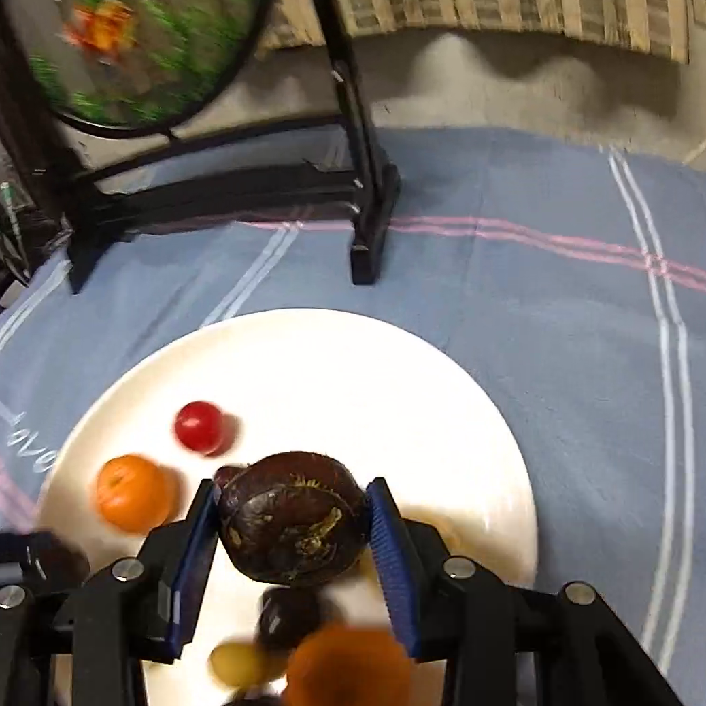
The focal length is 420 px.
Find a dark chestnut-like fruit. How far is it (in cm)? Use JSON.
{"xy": [295, 515], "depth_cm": 10.1}
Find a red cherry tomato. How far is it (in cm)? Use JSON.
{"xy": [200, 422], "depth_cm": 21.6}
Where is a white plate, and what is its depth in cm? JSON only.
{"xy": [352, 389], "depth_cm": 22.0}
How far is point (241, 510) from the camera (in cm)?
10.2
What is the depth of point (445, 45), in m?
0.602
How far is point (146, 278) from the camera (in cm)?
37.7
